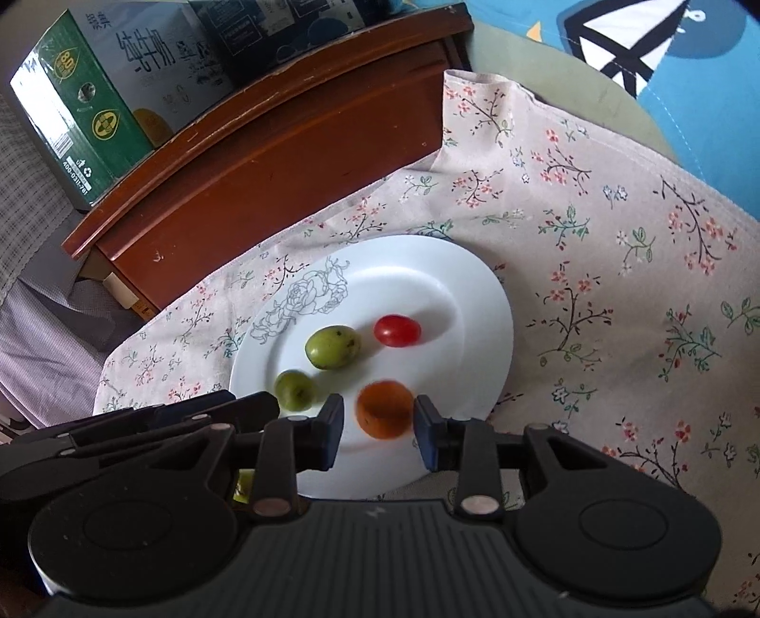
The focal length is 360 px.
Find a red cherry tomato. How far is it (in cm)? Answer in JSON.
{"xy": [394, 331], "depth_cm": 21.8}
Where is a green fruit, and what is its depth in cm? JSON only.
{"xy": [333, 346], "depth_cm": 22.4}
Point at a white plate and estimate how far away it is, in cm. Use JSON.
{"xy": [433, 282], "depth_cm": 24.8}
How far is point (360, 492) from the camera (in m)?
0.168
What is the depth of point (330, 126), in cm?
29.9
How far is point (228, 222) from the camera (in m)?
0.345
